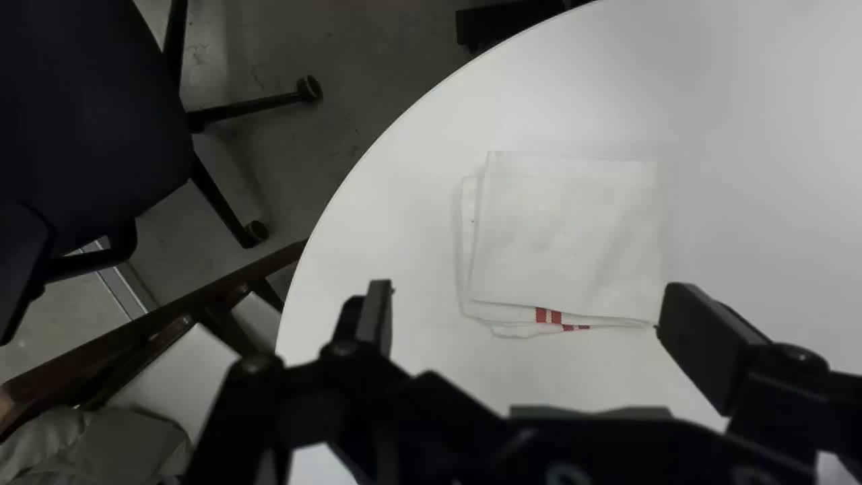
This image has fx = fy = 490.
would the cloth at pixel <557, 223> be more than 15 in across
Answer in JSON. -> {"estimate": false}
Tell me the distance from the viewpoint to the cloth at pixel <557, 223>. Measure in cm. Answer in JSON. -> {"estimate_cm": 46.2}
